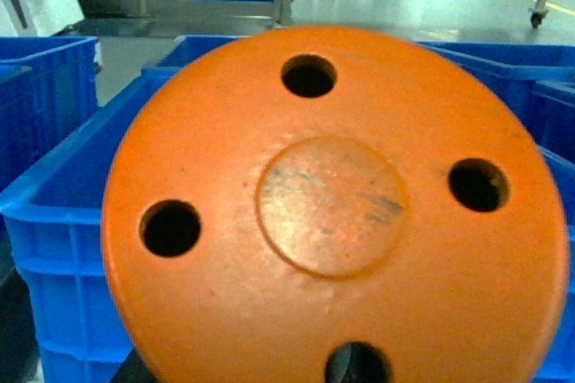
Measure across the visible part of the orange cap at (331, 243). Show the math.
Real span: about 6.3 cm
Edge pixels: (124, 140), (546, 351)
Span in pixels = sqrt((546 - 124)^2 + (351 - 140)^2) = 472 px
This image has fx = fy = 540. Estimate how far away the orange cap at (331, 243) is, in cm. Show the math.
Distance from the camera = focal length * real span / span in pixels = 540 * 6.3 / 472 = 7.2 cm
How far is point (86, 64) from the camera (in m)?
0.99
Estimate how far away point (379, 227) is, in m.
0.07
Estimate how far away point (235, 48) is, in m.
0.08
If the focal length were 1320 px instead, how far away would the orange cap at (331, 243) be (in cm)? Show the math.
Distance from the camera = focal length * real span / span in pixels = 1320 * 6.3 / 472 = 17.6 cm
